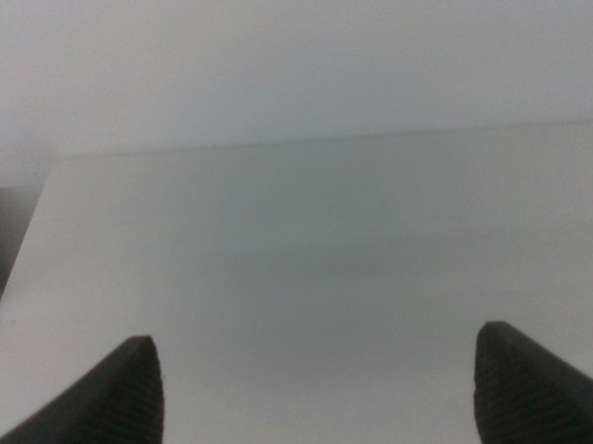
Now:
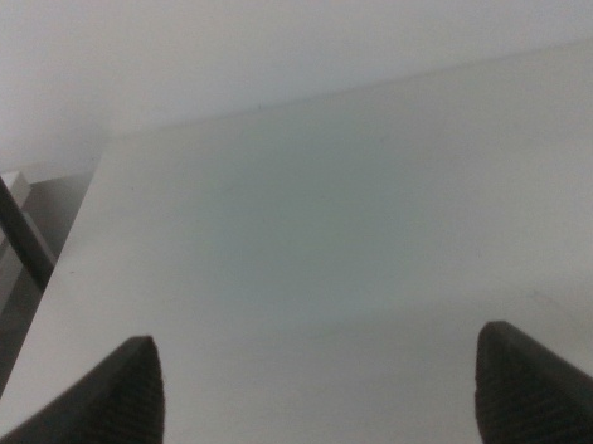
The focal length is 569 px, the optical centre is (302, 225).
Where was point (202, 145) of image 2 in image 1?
[152, 181]
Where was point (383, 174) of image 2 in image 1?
[327, 248]
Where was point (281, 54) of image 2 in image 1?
[240, 100]
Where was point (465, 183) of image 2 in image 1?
[400, 271]
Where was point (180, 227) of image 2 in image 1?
[127, 281]
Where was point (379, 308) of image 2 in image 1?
[312, 404]
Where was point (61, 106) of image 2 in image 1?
[7, 121]
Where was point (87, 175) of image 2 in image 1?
[31, 189]
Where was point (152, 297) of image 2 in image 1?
hidden
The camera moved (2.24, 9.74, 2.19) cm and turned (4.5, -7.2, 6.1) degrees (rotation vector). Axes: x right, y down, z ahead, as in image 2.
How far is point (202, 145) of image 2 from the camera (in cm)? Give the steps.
In image 1: (152, 181)
Lens distortion: small
Corrected for the turn = (152, 181) rotated by (-4.5, 7.2, -6.1) degrees = (225, 238)
Parallax in y = 238 - 145 = 93 px
Pixels from centre = 238 - 225 = 13 px
Depth = (focal length · move down - pixels from centre · move ahead) / parallax = (569 · 9.74 - 13 · 2.19) / 93 = (5542.06 - 28.47) / 93 = 5513.59 / 93 = 59.3 cm
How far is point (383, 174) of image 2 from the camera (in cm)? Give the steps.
In image 1: (327, 248)
Lens distortion: small
Corrected for the turn = (327, 248) rotated by (-4.5, 7.2, -6.1) degrees = (404, 287)
Parallax in y = 287 - 174 = 113 px
Pixels from centre = 287 - 225 = 62 px
Depth = (focal length · move down - pixels from centre · move ahead) / parallax = (569 · 9.74 - 62 · 2.19) / 113 = (5542.06 - 135.78) / 113 = 5406.28 / 113 = 47.8 cm
